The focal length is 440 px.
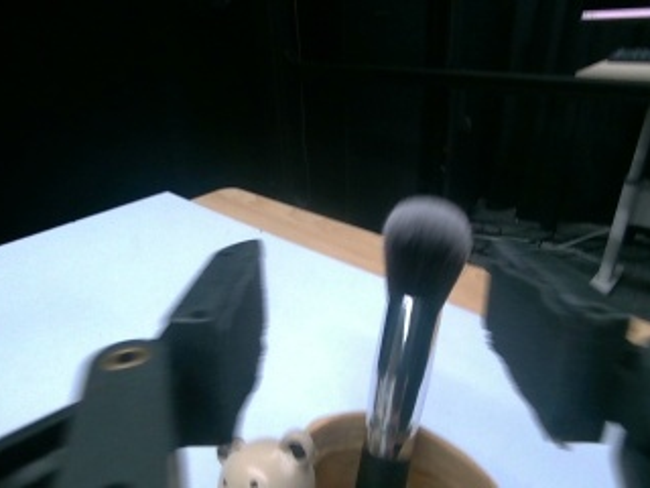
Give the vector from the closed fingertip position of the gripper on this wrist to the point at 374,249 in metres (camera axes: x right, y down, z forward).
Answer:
(0.041, -0.001, 0.357)

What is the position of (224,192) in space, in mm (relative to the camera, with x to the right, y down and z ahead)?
(-146, -76, 649)

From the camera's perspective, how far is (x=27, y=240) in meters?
0.484

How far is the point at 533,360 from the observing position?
0.079 metres

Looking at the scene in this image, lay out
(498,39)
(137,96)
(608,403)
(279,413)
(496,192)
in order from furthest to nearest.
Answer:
(496,192)
(498,39)
(137,96)
(279,413)
(608,403)

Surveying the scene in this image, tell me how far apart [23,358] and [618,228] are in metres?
1.587

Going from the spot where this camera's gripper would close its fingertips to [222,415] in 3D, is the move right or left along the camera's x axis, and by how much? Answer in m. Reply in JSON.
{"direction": "left", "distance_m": 0.029}

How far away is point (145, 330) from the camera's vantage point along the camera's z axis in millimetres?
341

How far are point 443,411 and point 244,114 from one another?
1282 mm

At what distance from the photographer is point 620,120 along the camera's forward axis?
1.631 meters

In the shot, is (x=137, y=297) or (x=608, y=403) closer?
(x=608, y=403)

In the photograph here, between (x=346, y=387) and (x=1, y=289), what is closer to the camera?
(x=346, y=387)

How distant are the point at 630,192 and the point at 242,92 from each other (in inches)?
48.65

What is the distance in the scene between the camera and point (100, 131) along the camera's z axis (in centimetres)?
104.7

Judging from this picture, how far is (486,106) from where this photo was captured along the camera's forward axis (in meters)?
1.895

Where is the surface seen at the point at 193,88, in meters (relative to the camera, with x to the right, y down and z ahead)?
(-0.360, -0.428, 1.223)

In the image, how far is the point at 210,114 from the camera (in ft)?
4.234

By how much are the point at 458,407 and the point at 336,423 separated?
0.135 m

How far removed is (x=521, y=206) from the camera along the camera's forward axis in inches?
78.49

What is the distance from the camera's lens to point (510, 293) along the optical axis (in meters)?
0.087

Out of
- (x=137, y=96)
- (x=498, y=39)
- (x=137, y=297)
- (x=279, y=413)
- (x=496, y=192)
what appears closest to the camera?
(x=279, y=413)

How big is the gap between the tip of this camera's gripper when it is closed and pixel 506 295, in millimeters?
35

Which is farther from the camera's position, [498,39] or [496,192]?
[496,192]

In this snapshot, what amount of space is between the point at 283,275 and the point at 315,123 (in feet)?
3.739

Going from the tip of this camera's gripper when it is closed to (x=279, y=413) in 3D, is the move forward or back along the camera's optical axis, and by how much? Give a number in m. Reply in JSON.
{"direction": "forward", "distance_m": 0.153}

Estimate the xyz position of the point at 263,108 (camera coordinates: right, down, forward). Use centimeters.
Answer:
(-19.7, -43.2, 141.5)

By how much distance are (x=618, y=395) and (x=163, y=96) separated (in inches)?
49.19
